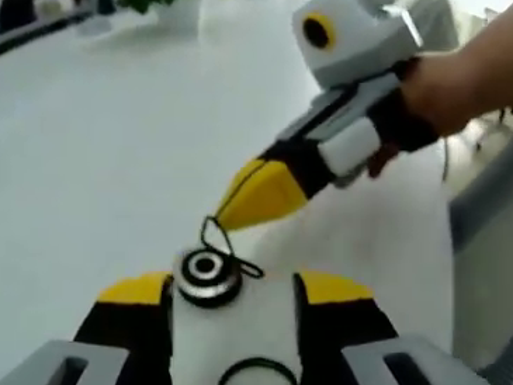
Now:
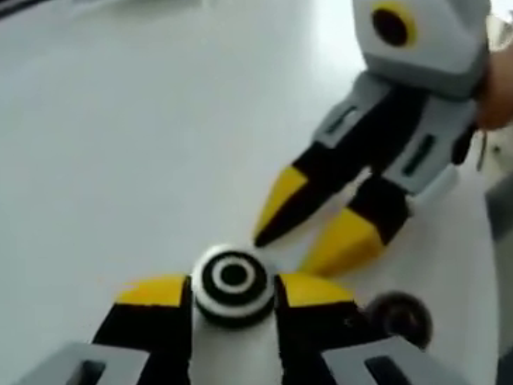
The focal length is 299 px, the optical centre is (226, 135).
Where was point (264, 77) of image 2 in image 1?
[248, 104]
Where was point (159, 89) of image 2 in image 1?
[156, 117]
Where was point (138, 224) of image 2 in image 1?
[136, 225]
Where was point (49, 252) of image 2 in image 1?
[65, 248]
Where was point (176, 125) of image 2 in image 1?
[169, 148]
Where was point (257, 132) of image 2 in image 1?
[237, 152]
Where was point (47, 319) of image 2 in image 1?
[61, 298]
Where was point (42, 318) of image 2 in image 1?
[57, 297]
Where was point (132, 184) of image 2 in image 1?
[132, 195]
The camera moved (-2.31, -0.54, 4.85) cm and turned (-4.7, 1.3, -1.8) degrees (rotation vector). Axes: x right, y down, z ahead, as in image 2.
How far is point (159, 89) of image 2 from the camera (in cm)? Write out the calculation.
In image 1: (156, 117)
Lens distortion: small
Without the rotation = (156, 117) rotated by (4.7, -1.3, 1.8) degrees = (149, 90)
Parallax in x = 149 - 159 = -10 px
Pixels from centre = 149 - 226 = -77 px
Depth = (focal length * move right - pixels from centre * move ahead) / parallax = (299 * (-2.31) - (-77) * 4.85) / (-10) = (-690.69 - (-373.45)) / (-10) = -317.24 / (-10) = 31.7 cm
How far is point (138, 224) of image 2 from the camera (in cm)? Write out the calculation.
In image 1: (136, 225)
Lens distortion: too large to triangulate
Depth by eye: about 17.8 cm
